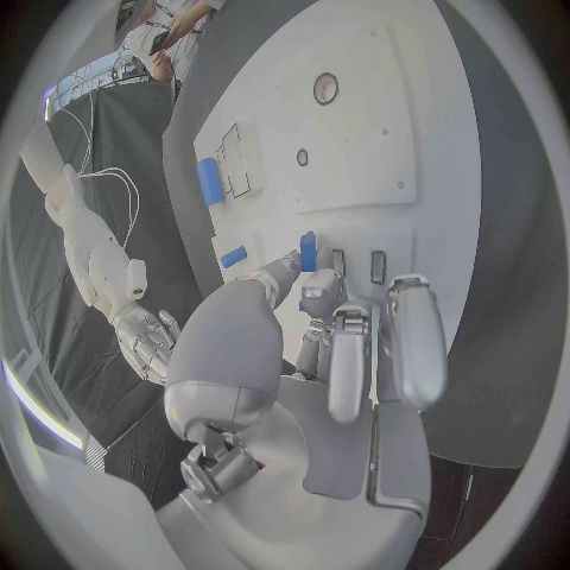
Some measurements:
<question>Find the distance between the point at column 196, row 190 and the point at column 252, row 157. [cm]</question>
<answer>around 24.4 centimetres</answer>
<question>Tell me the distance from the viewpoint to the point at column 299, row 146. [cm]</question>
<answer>around 12.2 centimetres</answer>
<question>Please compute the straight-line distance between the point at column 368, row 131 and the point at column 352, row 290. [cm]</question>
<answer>around 10.8 centimetres</answer>
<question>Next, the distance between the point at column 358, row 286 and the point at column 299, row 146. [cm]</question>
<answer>around 11.4 centimetres</answer>
